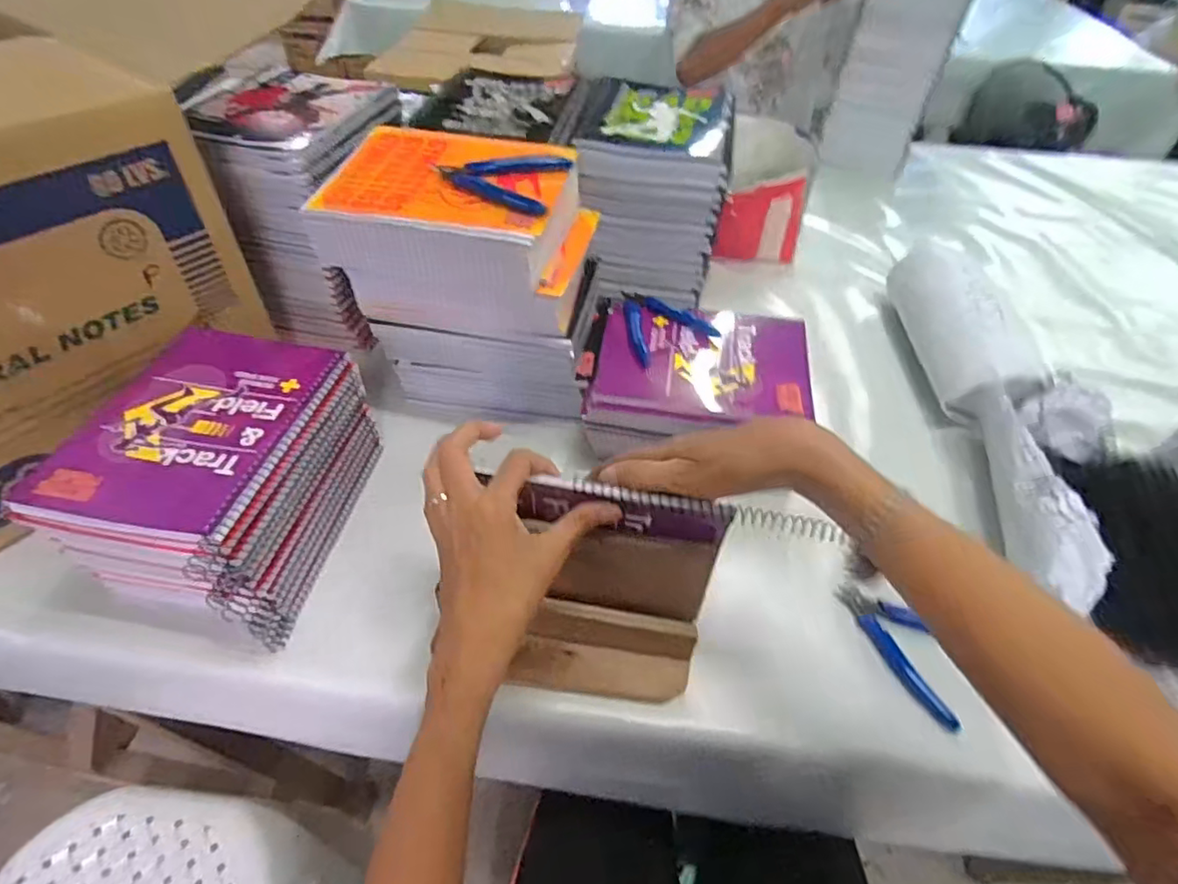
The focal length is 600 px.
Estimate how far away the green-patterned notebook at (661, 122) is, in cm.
65.3
